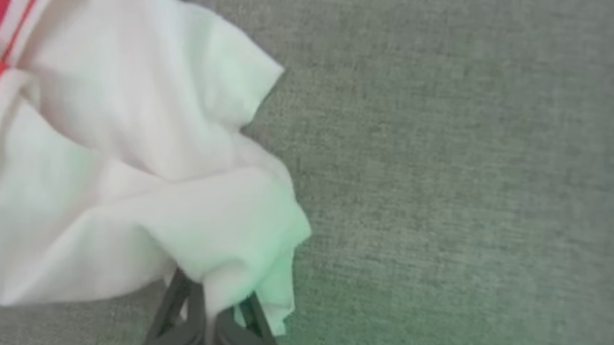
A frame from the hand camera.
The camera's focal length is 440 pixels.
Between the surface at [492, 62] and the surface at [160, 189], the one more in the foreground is the surface at [160, 189].
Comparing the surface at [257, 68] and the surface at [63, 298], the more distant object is the surface at [257, 68].
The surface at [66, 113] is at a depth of 93 mm.
